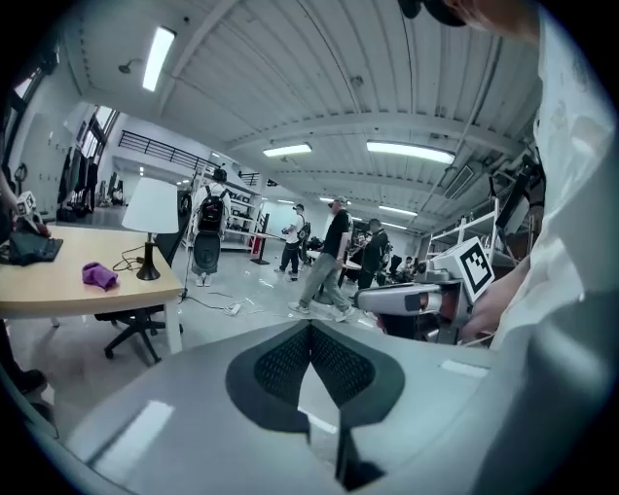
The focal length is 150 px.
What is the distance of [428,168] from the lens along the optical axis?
215.5 cm

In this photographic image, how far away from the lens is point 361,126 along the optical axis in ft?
5.713

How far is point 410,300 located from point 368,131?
2.712 metres

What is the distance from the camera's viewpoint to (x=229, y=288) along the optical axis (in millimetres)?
1936

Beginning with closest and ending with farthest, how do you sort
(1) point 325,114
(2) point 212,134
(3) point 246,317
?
(3) point 246,317 → (1) point 325,114 → (2) point 212,134

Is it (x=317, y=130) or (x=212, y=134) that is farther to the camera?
(x=212, y=134)

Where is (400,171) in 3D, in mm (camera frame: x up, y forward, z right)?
(1640, 2677, 1965)

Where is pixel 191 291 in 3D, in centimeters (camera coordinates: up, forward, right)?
(-55.5, 151.5, -149.2)

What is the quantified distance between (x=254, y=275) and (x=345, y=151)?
3.099 m

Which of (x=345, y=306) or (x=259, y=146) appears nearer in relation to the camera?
(x=345, y=306)

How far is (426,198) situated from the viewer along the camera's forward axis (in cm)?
320.8

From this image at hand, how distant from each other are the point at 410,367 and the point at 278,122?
125.67 inches

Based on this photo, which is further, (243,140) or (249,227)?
(249,227)

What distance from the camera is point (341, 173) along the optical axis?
373.6cm

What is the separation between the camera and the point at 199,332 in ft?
3.270

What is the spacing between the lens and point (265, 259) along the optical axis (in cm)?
415.2

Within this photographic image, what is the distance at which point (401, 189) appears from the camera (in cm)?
340.6

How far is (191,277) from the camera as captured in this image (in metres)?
1.822

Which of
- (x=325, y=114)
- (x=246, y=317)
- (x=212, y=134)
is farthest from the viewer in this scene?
(x=212, y=134)

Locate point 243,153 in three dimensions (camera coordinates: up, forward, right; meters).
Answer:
(2.741, 3.608, -1.892)

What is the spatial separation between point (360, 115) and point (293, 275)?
3.207 metres

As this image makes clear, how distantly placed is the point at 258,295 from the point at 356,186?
404.9cm

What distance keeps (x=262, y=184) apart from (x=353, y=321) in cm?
460.3
